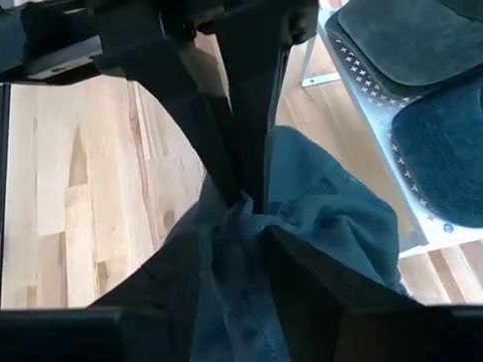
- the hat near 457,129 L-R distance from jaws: right 22.7 centimeters
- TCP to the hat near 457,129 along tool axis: 20.8 centimeters
